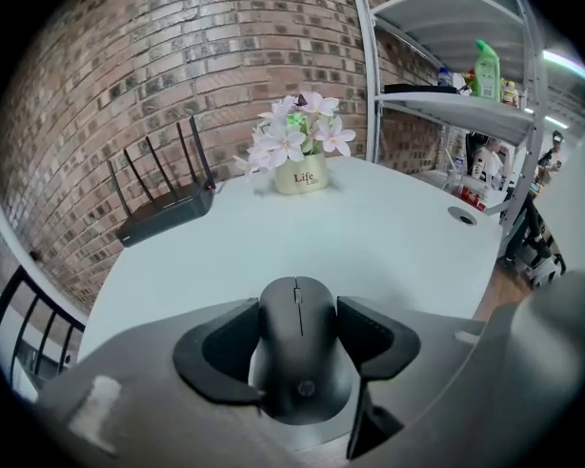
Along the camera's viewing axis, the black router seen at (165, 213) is 0.245 m out.
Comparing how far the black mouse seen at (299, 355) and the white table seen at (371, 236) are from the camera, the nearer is the black mouse.
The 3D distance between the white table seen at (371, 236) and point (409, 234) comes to 0.060 m.
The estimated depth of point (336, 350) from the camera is 0.099 m.
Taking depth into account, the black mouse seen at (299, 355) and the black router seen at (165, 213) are 0.339 m apart.
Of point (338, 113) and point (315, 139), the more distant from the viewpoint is point (338, 113).
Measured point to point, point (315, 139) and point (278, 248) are 0.197 m apart.
